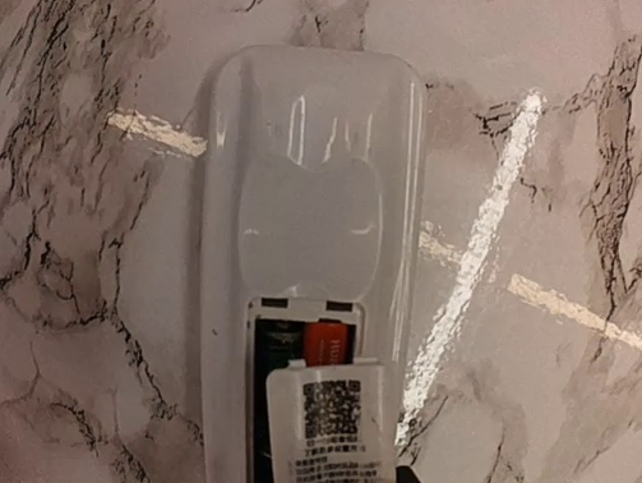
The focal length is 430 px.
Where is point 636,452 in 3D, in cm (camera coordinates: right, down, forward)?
(12.0, 7.9, 12.0)

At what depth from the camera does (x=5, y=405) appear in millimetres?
111

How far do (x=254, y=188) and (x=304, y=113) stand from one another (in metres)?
0.018

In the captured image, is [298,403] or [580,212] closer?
[298,403]

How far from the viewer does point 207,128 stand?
0.105m

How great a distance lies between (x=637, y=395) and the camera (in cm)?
11.7

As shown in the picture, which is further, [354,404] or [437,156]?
[437,156]

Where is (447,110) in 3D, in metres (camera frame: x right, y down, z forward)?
(0.033, -0.035, 0.107)

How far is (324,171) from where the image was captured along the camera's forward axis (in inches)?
3.39

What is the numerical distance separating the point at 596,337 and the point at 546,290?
27mm

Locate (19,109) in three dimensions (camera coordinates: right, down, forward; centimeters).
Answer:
(-8.9, -4.0, 10.3)

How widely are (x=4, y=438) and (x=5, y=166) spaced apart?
92 mm

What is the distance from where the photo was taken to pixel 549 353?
0.374 feet

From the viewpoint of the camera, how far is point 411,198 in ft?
0.299

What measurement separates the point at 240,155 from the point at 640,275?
12.5 centimetres

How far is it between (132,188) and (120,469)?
87 mm

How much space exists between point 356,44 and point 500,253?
0.068 m

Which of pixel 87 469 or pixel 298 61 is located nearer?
pixel 298 61

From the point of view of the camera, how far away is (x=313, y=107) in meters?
0.086

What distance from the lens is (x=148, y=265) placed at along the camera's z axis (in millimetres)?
108

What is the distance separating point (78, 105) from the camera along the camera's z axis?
10.3cm
